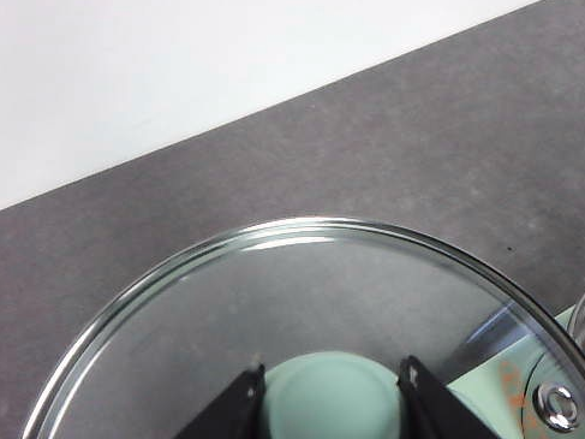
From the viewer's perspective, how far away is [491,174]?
0.55m

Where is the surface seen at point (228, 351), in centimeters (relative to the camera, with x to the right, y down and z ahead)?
(-1.8, 3.9, 15.9)

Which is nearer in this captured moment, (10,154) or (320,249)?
(320,249)

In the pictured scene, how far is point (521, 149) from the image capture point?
1.854ft

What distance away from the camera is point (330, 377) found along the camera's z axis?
0.349 feet

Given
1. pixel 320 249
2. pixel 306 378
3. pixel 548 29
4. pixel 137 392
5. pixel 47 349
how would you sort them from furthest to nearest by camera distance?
1. pixel 548 29
2. pixel 47 349
3. pixel 320 249
4. pixel 137 392
5. pixel 306 378

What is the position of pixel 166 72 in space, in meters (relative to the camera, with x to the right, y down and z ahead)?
(-0.118, -0.138, 0.536)

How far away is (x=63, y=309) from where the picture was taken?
47.6cm

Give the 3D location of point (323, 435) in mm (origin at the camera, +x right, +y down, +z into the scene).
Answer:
(6, 40, 100)

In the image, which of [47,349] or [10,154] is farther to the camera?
[10,154]

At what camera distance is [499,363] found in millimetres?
145

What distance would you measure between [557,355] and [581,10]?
0.72 m

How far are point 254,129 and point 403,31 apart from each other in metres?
0.22

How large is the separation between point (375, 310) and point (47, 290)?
0.41 metres

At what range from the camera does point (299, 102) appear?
0.64 m

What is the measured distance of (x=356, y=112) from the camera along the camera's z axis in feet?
2.03

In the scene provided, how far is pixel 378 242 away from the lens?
0.17 meters

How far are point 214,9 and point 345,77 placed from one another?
197 millimetres

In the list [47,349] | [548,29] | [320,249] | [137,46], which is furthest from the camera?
[548,29]

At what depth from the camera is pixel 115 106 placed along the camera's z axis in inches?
21.04

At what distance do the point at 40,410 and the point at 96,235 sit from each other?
15.80 inches

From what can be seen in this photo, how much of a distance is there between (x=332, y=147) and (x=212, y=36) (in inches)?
6.31

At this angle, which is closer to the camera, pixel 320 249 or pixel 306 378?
pixel 306 378
